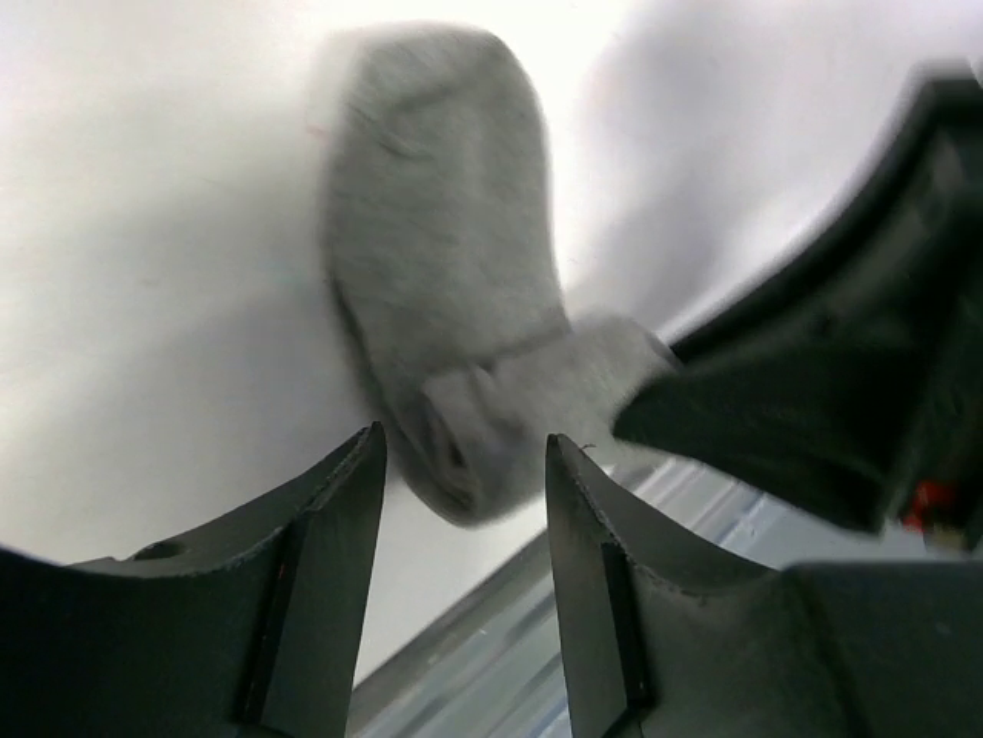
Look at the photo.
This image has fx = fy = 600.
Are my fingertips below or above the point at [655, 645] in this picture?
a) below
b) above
b
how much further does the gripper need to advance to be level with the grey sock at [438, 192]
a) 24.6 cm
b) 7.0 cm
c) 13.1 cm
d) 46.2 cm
b
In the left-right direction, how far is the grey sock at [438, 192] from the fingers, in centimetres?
1.0 cm left
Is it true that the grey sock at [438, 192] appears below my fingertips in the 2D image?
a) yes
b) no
b
